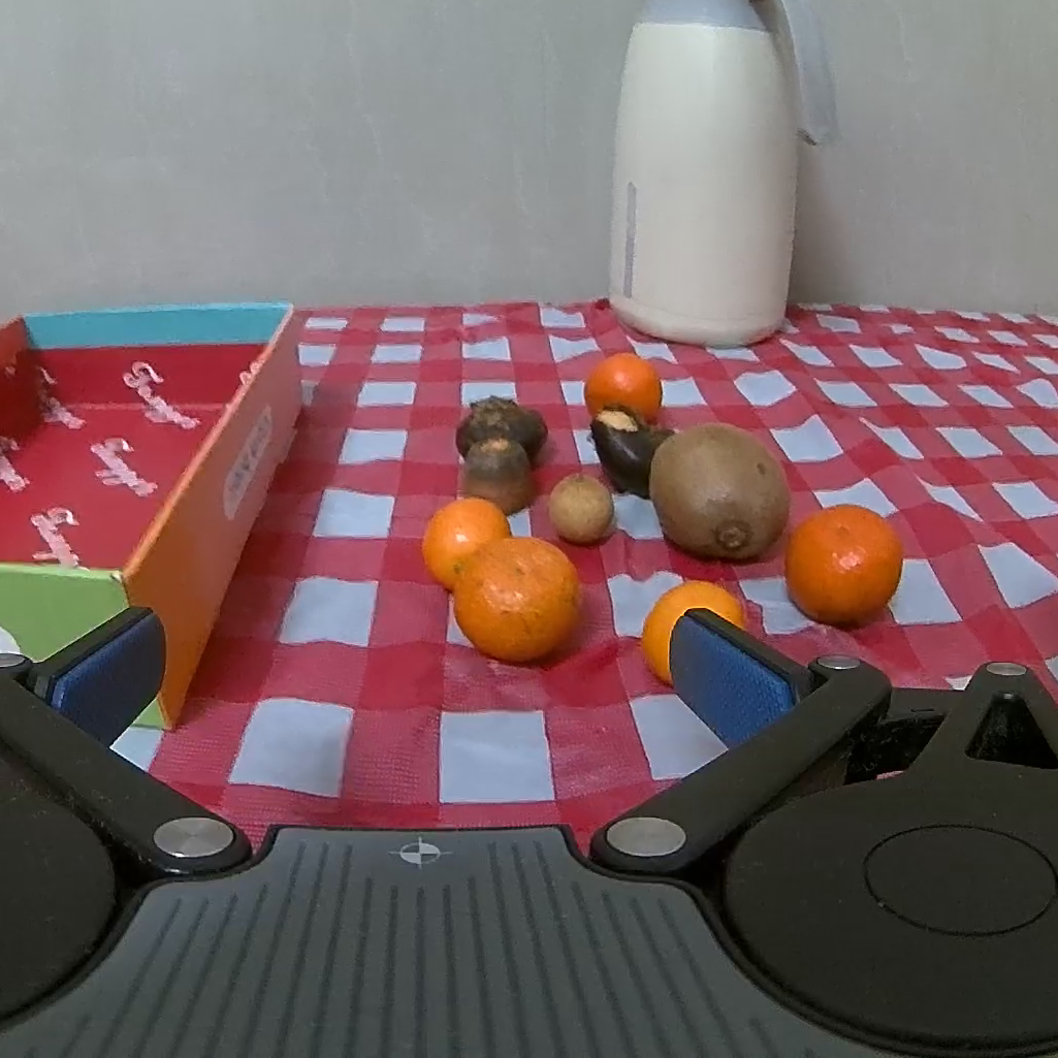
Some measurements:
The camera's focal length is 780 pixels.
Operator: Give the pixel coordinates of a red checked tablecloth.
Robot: (x=401, y=760)
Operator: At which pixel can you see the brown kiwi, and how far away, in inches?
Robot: (x=720, y=491), 10.3 inches
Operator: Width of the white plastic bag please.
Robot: This photo doesn't show any white plastic bag.
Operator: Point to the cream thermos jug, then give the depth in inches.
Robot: (x=705, y=151), 17.1 inches
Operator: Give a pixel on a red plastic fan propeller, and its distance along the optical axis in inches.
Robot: I can't tell, because I don't see any red plastic fan propeller.
